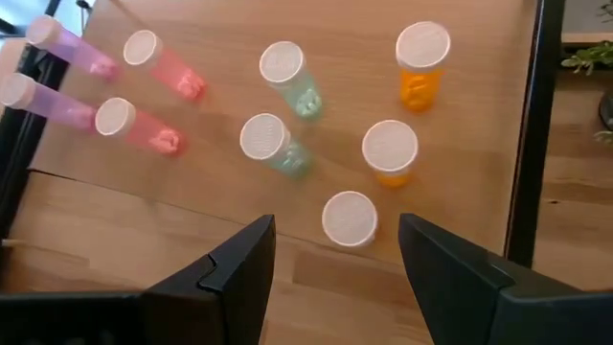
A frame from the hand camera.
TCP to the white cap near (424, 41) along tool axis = 7.3 centimetres
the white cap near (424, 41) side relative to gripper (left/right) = right
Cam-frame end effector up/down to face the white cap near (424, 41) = up
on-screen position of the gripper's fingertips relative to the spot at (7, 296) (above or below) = above
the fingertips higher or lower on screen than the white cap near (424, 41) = lower
